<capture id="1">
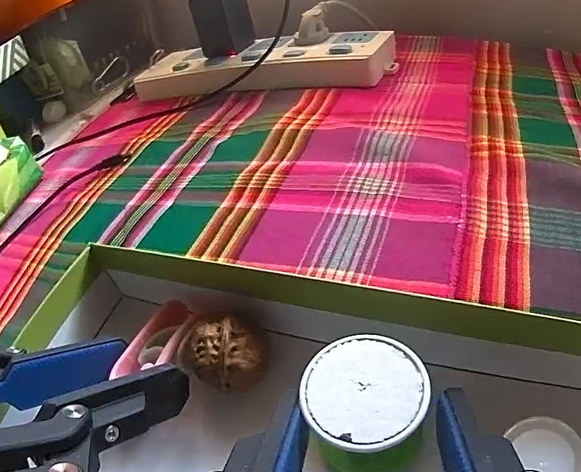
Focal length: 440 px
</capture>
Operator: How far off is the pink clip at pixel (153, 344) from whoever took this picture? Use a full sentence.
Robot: The distance between the lens and the pink clip at pixel (153, 344) is 15.6 cm.
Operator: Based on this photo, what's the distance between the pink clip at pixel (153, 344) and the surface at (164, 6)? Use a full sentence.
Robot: A string stretched from the pink clip at pixel (153, 344) to the surface at (164, 6) would measure 53.4 cm.
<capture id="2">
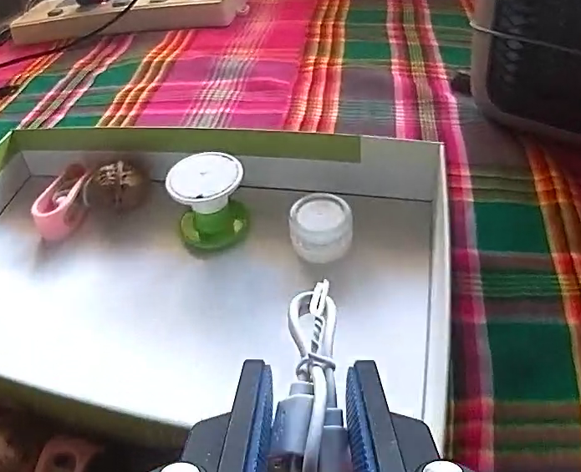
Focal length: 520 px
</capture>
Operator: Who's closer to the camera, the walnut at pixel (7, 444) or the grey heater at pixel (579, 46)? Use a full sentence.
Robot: Checking the walnut at pixel (7, 444) against the grey heater at pixel (579, 46), the one with less depth is the walnut.
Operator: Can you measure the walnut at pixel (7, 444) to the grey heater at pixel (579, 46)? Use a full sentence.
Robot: distance from the walnut at pixel (7, 444) to the grey heater at pixel (579, 46) is roughly 30.8 cm
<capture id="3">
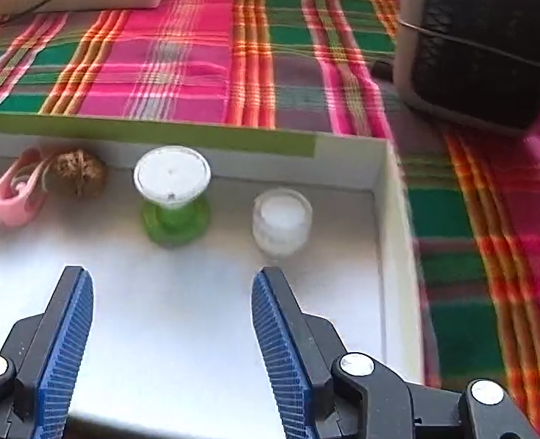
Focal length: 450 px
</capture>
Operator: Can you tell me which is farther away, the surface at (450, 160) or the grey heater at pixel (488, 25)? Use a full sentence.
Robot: Checking the surface at (450, 160) against the grey heater at pixel (488, 25), the farther from the camera turns out to be the surface at (450, 160).
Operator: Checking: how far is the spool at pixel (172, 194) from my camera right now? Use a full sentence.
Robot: The spool at pixel (172, 194) appears at a camera distance of 18.8 cm.
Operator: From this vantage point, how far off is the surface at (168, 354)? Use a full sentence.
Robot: From the viewpoint of this photo, the surface at (168, 354) is 17.5 cm away.
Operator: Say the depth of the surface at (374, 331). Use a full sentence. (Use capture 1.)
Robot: The surface at (374, 331) appears at a camera distance of 13.5 cm.
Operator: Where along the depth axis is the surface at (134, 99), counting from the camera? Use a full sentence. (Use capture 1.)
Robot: Looking through the camera, the surface at (134, 99) is about 44.7 cm away.
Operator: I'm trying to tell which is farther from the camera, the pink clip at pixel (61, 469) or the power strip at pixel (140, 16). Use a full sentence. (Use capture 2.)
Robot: Ranking the pink clip at pixel (61, 469) and the power strip at pixel (140, 16) by depth, the farther comes out as the power strip.
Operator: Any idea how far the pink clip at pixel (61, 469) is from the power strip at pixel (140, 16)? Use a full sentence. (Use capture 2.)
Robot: From the pink clip at pixel (61, 469) to the power strip at pixel (140, 16) it is 41.2 cm.
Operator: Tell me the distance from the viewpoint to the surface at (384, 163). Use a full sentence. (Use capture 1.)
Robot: Looking through the camera, the surface at (384, 163) is about 23.3 cm away.
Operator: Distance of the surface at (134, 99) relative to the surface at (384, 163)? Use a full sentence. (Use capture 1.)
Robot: Measured point to point, the surface at (384, 163) and the surface at (134, 99) are 33.0 cm apart.
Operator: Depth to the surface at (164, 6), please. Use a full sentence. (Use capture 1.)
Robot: The z-distance from the camera to the surface at (164, 6) is 52.8 cm.
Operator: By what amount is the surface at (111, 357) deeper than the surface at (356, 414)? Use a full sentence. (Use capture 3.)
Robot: From the viewpoint, the surface at (111, 357) is farther than the surface at (356, 414) by approximately 9.3 cm.
